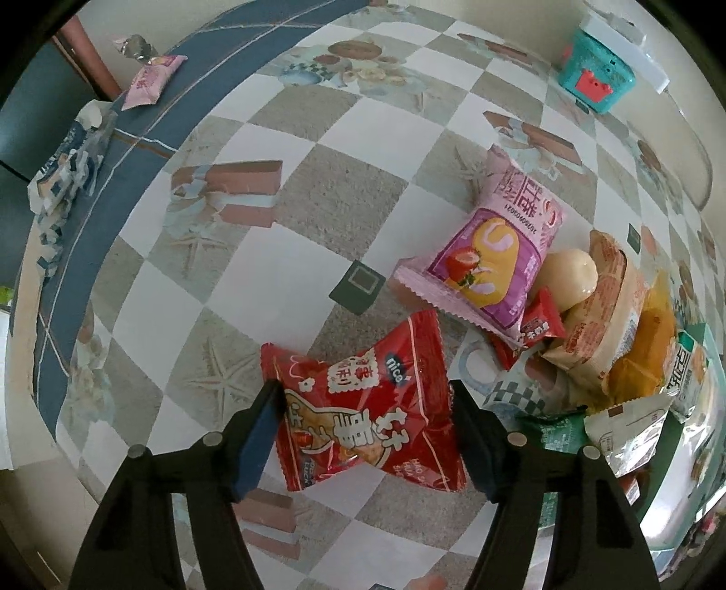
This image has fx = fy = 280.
* **pixel [542, 204] distance to camera (mm):** 113
* **the red snack packet near [363, 403] camera range (mm):** 94
* **greater camera distance (the pink cake packet near [490, 258], pixel [161, 346]):** pixel [161, 346]
* **line length the red snack packet near [363, 403] to pixel [438, 126] (mm):** 183
* **pixel [454, 389] depth (mm):** 98
